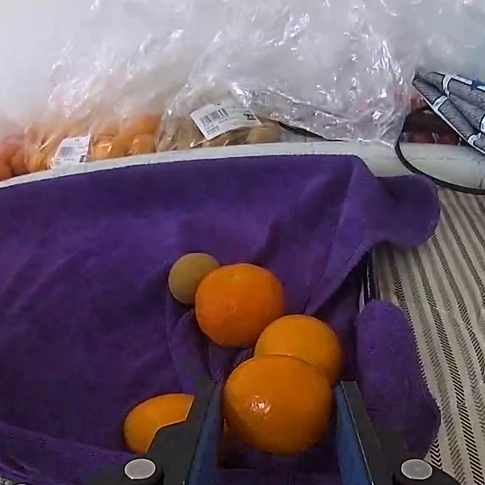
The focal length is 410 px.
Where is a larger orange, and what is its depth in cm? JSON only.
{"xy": [275, 398], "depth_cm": 10.9}
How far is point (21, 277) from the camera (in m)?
0.242
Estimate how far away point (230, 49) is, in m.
0.319
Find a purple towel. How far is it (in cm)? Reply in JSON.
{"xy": [85, 333], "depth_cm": 20.0}
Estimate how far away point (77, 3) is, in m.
0.329
